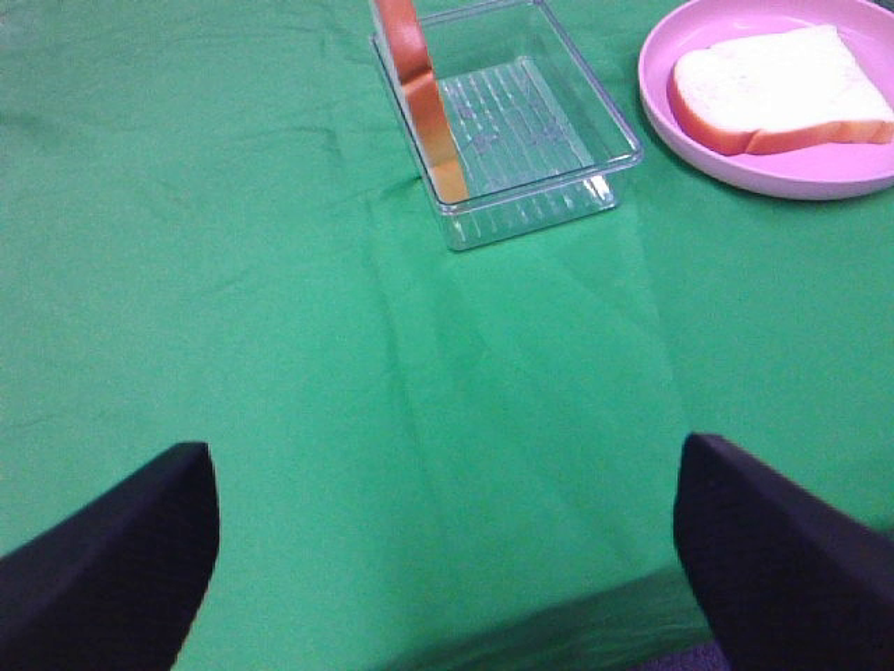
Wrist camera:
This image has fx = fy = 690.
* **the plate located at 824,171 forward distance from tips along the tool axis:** 14 in
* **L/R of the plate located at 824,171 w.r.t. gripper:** right
